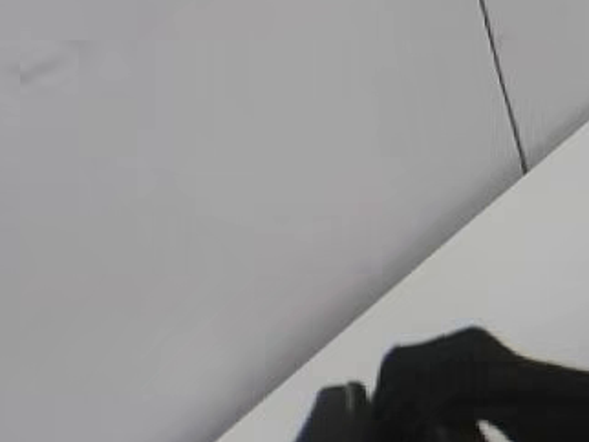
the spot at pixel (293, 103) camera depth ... 53.3 cm
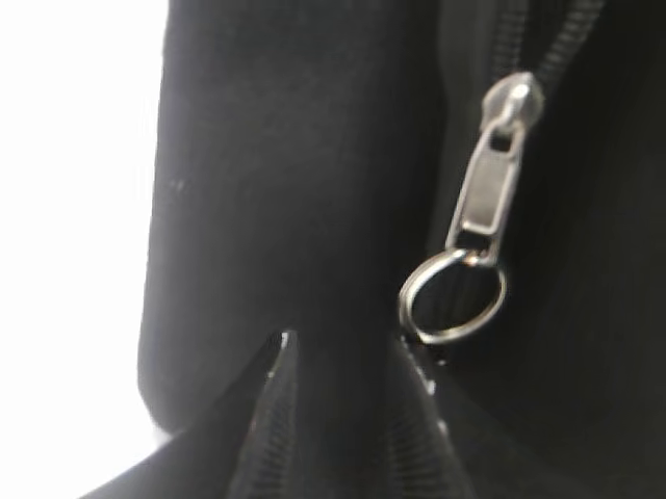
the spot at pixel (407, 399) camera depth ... 9.7 cm
